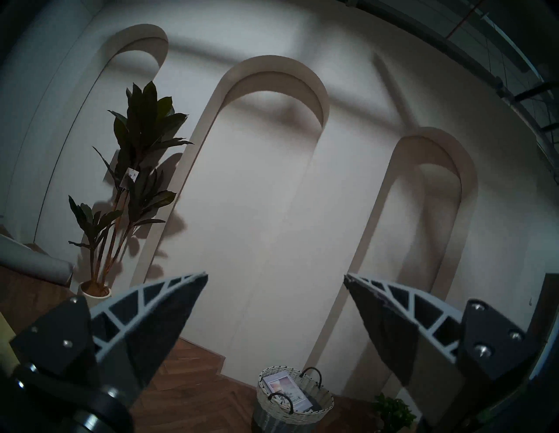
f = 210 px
closer to camera: point [102, 129] or point [317, 421]?
=> point [317, 421]
closer to camera: point [443, 222] or point [236, 339]?
=> point [236, 339]
Kindly provide the distance between point [102, 129] and point [443, 222]. Use m. Round it. Digits only.
=> 2.9
Tell me the distance from the camera to point [409, 102]. Use m. Round it. Digits only.
=> 1.4
Could you estimate how far point [465, 186] is from the camera (m)? Round it. Digits only.
=> 1.5
